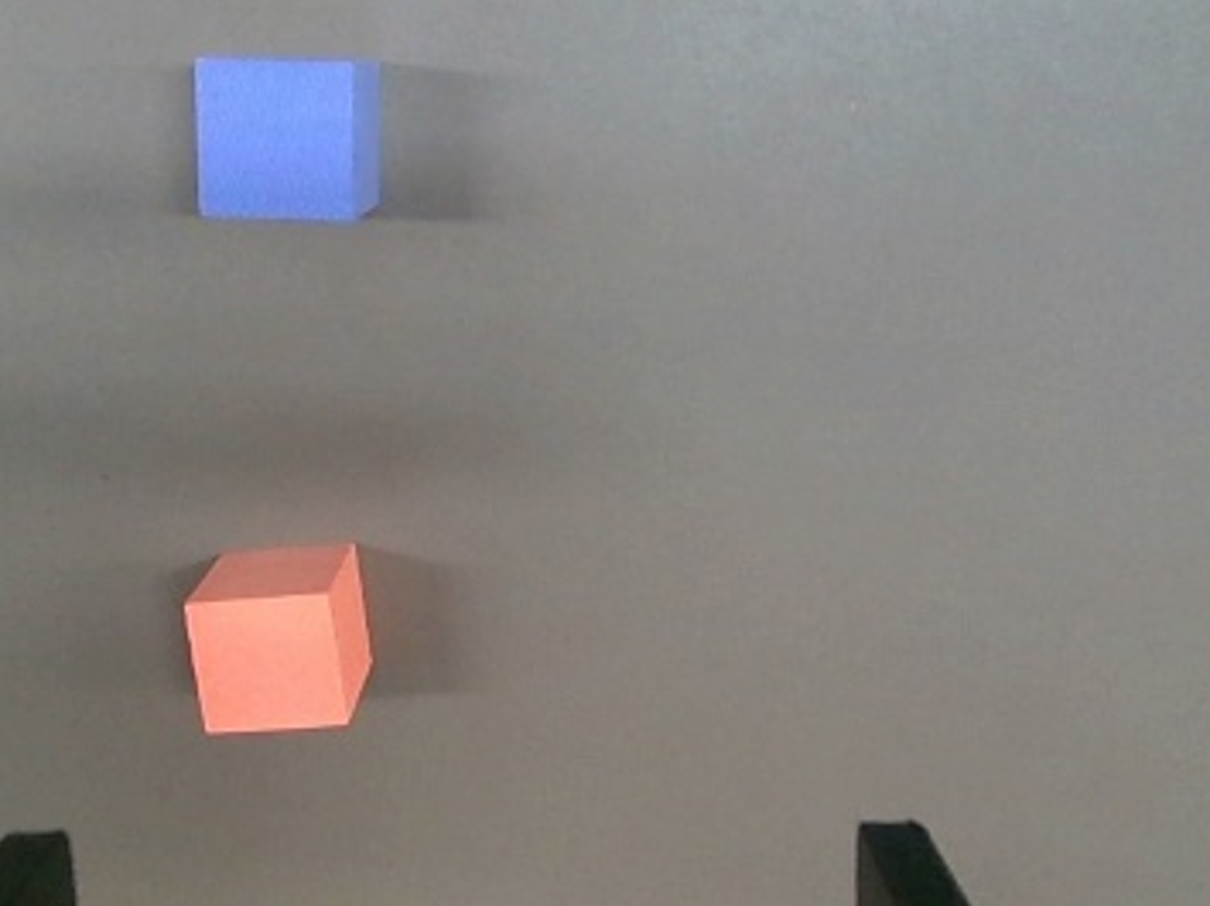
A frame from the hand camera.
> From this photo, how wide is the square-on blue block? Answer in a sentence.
A gripper closing on the square-on blue block needs an opening of about 67 millimeters.
